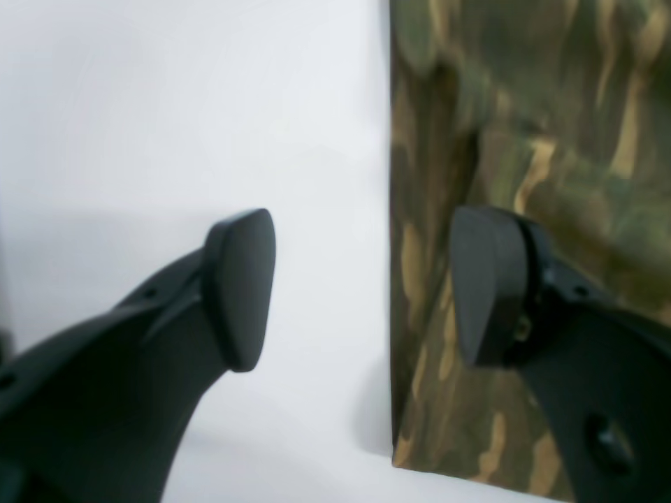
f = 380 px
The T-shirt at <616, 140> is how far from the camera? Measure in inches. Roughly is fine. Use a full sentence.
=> In this image, the depth of the T-shirt at <616, 140> is roughly 7 inches.
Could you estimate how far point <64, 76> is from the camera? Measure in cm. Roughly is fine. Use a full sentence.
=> The estimated depth of point <64, 76> from the camera is 27 centimetres.
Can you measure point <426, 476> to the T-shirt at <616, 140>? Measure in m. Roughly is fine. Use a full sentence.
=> A straight line from point <426, 476> to the T-shirt at <616, 140> would be 0.20 metres long.
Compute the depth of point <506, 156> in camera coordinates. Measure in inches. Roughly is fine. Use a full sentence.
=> Point <506, 156> lies at roughly 7 inches from the camera.
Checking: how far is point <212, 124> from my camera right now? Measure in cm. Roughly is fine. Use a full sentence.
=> From where the picture was taken, point <212, 124> is about 24 centimetres away.
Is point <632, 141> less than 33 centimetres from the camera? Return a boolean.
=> True
